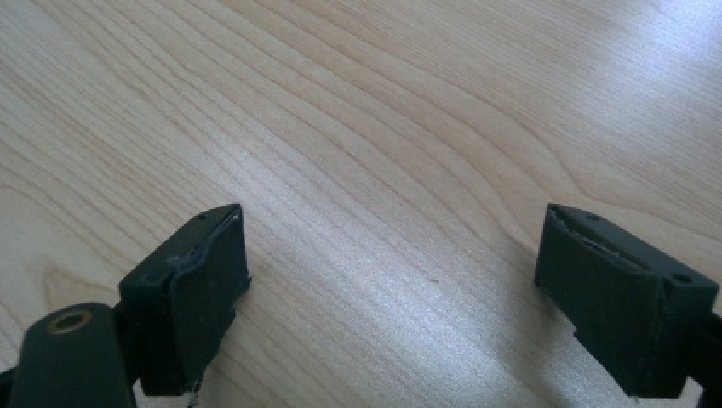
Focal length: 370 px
The point at x=491, y=286 is at a depth of four inches.
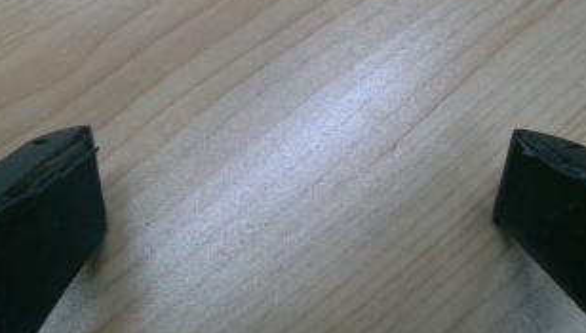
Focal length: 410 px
The point at x=423, y=128 is at a depth of four inches.
